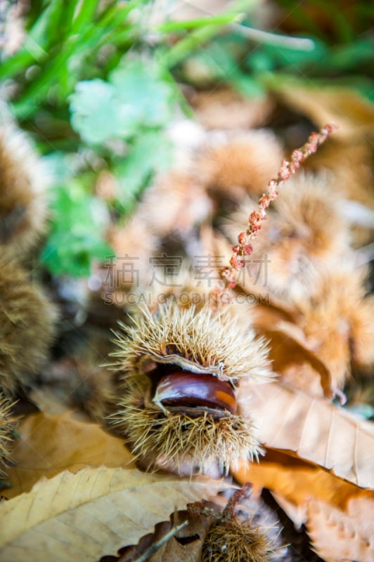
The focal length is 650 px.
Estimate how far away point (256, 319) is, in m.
0.27
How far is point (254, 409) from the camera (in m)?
0.24
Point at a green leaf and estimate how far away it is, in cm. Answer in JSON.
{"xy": [121, 103], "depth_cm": 30.4}
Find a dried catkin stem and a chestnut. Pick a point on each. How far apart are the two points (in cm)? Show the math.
Dried catkin stem: at (270, 197), depth ≈ 22.6 cm
Chestnut: at (195, 391), depth ≈ 22.7 cm
Gap across the image ≈ 7.2 cm
Depth gap = 22.7 - 22.6 = 0.1 cm
Distance = √(gap across the image² + depth gap²) = √(7.2² + 0.1²) = 7.2 cm
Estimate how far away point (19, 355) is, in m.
0.25
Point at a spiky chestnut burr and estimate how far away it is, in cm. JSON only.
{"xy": [187, 384], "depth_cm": 22.8}
